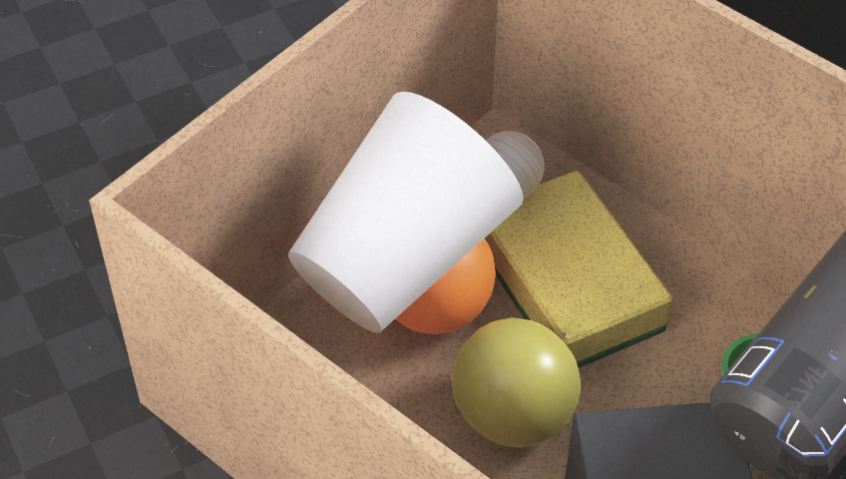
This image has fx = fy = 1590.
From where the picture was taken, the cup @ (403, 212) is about 772 millimetres away.
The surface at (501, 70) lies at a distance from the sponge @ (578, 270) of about 154 millimetres.
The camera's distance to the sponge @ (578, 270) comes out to 878 millimetres.
